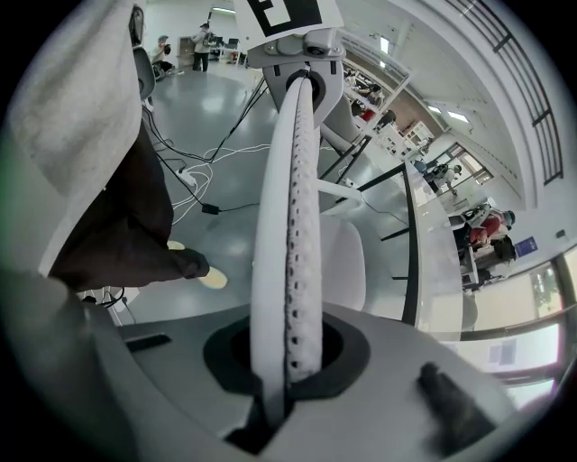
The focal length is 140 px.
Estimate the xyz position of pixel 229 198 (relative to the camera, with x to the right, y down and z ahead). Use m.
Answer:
(-0.459, -0.251, 0.943)

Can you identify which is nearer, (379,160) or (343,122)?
(343,122)

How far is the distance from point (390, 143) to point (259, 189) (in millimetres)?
5488

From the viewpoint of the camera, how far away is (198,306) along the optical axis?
635 millimetres

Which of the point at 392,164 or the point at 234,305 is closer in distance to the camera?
the point at 234,305

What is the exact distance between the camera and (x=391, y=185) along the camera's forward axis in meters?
2.127

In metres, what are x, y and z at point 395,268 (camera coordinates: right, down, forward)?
(1.211, 0.426, 1.337)

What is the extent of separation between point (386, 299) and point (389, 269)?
335mm

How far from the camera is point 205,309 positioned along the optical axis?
644mm

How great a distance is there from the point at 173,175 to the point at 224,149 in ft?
1.656

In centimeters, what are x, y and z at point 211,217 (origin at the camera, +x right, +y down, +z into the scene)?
(-54.5, -9.6, 84.9)

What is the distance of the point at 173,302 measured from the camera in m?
0.583

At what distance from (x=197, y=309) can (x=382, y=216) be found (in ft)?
6.834

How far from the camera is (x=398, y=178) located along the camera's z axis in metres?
3.122

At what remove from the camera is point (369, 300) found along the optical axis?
3.524ft

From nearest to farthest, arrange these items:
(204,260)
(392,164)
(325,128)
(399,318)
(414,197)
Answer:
(414,197)
(204,260)
(325,128)
(399,318)
(392,164)

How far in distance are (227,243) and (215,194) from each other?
386 mm

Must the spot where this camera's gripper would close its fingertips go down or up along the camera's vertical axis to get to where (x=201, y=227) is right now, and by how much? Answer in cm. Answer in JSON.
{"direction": "up", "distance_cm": 8.0}

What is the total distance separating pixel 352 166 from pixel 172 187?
215.2 centimetres

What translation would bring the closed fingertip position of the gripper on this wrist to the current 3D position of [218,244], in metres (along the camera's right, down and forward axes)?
(-0.460, 0.025, 0.706)

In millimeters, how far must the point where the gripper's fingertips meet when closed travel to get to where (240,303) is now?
789

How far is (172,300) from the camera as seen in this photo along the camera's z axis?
585mm

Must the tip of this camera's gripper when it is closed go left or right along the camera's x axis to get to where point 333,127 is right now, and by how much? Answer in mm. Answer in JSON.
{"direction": "right", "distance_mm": 296}

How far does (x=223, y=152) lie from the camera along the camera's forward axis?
1060 mm

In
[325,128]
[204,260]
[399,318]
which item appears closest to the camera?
[204,260]

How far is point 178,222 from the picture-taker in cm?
75.4

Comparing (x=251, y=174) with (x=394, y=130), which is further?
(x=394, y=130)
